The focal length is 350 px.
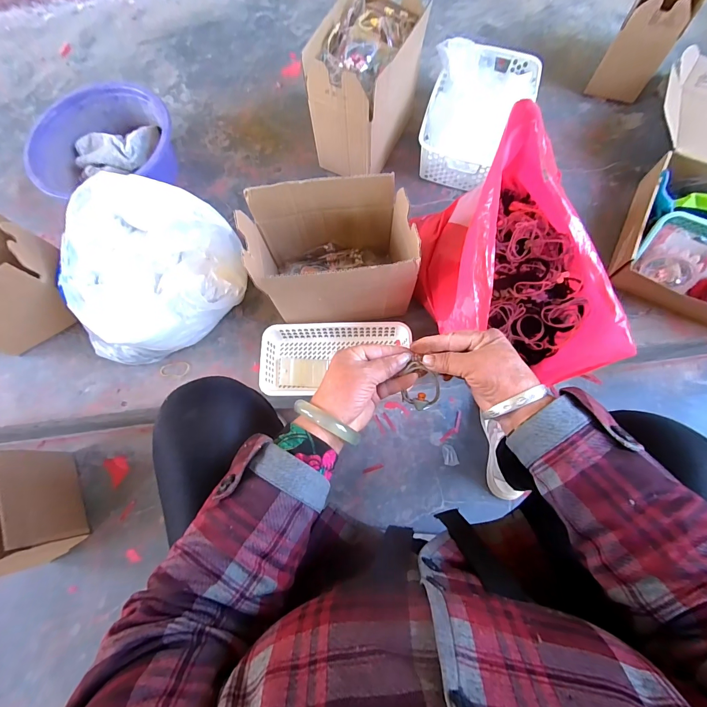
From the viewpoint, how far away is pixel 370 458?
78.3 centimetres

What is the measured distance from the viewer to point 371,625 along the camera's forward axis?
21.8 centimetres

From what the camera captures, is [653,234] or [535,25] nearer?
[653,234]

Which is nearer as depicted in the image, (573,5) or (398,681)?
(398,681)

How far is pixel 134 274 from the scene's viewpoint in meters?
0.597

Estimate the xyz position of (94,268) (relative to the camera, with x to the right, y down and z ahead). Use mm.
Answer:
(-440, -144, 588)

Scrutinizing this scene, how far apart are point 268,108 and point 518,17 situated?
2.287ft

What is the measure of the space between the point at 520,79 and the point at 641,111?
34.0 centimetres

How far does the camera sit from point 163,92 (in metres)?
0.864

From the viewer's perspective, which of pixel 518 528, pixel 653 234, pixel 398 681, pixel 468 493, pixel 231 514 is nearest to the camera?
pixel 398 681

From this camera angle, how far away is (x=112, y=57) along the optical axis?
0.904 m

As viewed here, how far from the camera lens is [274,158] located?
789mm

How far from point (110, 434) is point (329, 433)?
750mm

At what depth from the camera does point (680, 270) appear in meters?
0.583

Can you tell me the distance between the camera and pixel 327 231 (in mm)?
612

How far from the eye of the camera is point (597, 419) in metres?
0.290

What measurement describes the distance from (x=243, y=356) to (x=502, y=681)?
1.930 feet

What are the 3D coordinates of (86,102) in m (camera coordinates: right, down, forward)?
(-0.563, -0.530, 0.732)

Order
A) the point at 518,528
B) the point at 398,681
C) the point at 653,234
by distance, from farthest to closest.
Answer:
the point at 653,234 > the point at 518,528 > the point at 398,681

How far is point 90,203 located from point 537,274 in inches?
28.66

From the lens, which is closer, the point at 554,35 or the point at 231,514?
the point at 231,514

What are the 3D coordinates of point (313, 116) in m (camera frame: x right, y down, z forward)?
(-0.077, -0.451, 0.660)

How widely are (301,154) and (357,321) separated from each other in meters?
0.435
